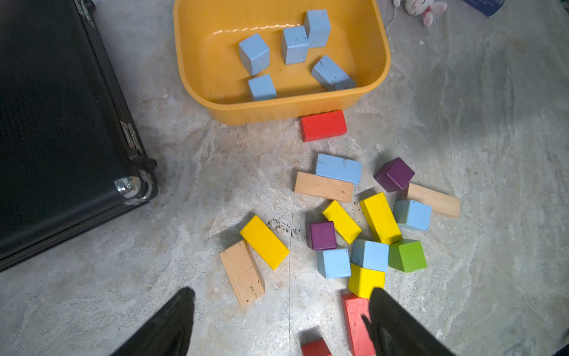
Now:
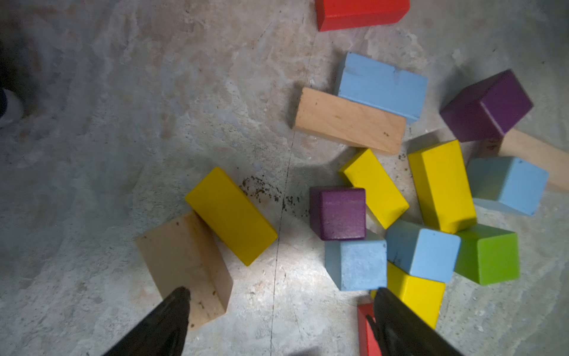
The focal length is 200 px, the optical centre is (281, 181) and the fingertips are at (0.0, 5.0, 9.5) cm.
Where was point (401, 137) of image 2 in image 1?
[351, 193]
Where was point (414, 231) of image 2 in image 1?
[362, 242]
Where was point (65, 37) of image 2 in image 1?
[179, 155]
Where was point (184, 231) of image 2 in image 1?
[243, 247]
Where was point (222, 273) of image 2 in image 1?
[260, 274]
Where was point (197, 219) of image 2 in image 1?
[246, 243]
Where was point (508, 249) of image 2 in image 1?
[417, 250]
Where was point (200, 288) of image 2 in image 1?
[251, 278]
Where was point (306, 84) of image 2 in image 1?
[299, 168]
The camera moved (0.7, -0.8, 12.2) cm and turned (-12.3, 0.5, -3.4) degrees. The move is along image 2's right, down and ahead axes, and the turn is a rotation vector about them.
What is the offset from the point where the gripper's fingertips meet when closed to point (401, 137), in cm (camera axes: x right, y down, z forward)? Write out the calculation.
Same point in image 1: (351, 193)
Lens distortion: small
Without the rotation = (351, 193) rotated by (12.3, -0.5, 3.4) degrees = (350, 154)
Disparity in x = 350 - 401 = -51 px
Pixels from centre = 350 - 281 = 69 px
Depth = (focal length * move right - pixels from centre * move ahead) / disparity = (200 * 0.7 - 69 * 12.2) / (-51) = (140 - 841.8) / (-51) = -701.8 / (-51) = 13.8 cm
Right of the camera ~ 8.3 cm
Down from the camera ~ -2.8 cm
From the fingertips = (right, down, depth) - fingertips = (8.3, -2.8, 13.8) - (0.0, 5.0, 9.5) = (8.3, -7.8, 4.3) cm
Would the fingertips close on that exact spot? no
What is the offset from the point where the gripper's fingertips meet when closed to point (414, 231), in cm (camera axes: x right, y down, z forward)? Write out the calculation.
Same point in image 1: (362, 242)
Lens distortion: small
Without the rotation = (362, 242) rotated by (12.3, -0.5, 3.4) degrees = (354, 202)
Disparity in x = 354 - 414 = -60 px
Pixels from centre = 354 - 281 = 73 px
Depth = (focal length * move right - pixels from centre * move ahead) / disparity = (200 * 0.7 - 73 * 12.2) / (-60) = (140 - 890.6) / (-60) = -750.6 / (-60) = 12.5 cm
Right of the camera ~ 8.4 cm
Down from the camera ~ 2.9 cm
From the fingertips = (right, down, depth) - fingertips = (8.4, 2.9, 12.5) - (0.0, 5.0, 9.5) = (8.4, -2.1, 3.0) cm
Would the fingertips close on that exact spot? no
